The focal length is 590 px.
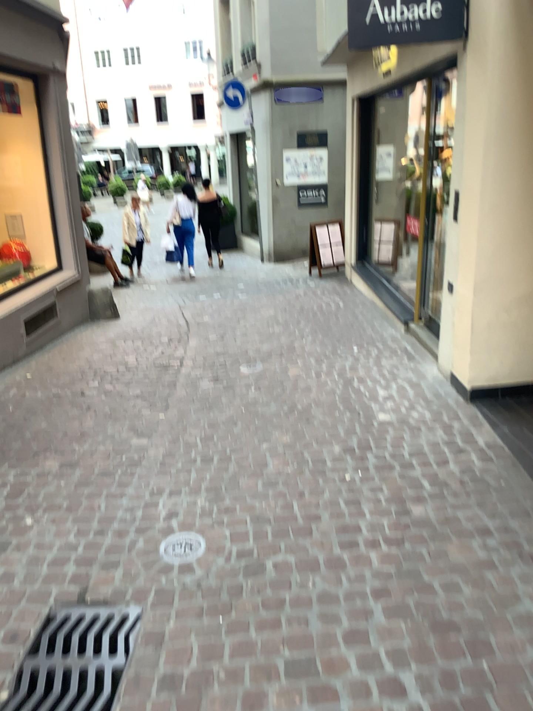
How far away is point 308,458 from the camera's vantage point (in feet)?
11.0

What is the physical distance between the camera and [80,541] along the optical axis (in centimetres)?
265

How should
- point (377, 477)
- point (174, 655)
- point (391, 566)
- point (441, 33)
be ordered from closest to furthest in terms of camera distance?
1. point (174, 655)
2. point (391, 566)
3. point (377, 477)
4. point (441, 33)

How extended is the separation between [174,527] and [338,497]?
807 mm

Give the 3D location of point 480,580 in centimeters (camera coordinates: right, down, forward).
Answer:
(82, 89, 225)

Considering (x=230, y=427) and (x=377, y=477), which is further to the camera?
(x=230, y=427)

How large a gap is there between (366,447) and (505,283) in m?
1.38

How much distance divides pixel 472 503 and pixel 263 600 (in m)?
1.17

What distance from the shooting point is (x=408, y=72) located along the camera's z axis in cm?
414

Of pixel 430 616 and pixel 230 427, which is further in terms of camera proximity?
pixel 230 427

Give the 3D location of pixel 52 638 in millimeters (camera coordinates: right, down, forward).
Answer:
(-759, 1039, 2102)

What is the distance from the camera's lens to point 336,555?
8.07 feet

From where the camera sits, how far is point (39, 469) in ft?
11.0

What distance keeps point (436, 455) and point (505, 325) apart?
1.09m

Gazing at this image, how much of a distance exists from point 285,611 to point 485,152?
9.23 feet

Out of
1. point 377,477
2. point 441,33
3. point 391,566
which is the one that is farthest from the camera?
point 441,33

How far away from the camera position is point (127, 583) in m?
2.37

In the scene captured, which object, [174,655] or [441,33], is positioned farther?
[441,33]

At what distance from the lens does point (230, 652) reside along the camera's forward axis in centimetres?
198

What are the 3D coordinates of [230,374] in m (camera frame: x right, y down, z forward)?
(-0.29, 0.23, 4.92)

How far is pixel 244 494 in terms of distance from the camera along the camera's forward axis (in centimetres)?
298

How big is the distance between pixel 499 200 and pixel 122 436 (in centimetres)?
277

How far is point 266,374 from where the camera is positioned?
4.86 meters
